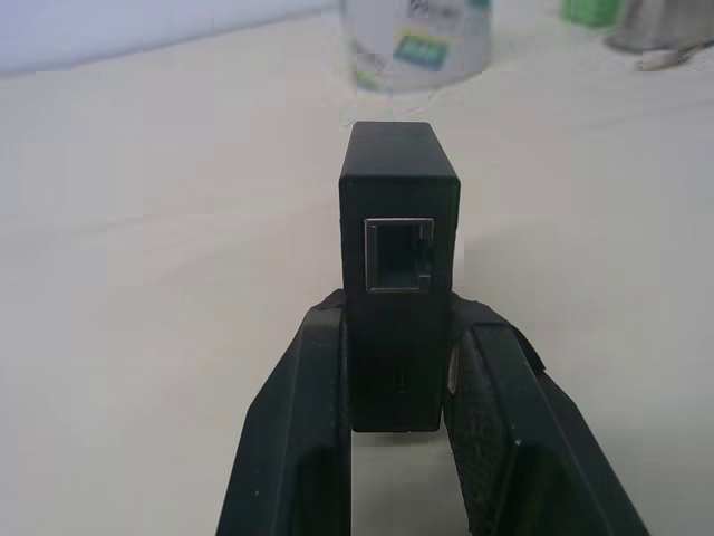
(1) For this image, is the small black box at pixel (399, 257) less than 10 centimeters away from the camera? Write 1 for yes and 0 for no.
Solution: 1
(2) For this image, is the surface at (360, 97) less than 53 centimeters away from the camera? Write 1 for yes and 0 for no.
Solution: 1
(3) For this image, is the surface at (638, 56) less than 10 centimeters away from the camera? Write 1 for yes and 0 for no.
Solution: 0
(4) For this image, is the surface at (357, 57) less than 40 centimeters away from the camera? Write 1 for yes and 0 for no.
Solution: 1
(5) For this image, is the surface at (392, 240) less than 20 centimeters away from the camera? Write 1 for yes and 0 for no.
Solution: 1
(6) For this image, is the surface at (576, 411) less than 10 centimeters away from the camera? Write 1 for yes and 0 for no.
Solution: 1
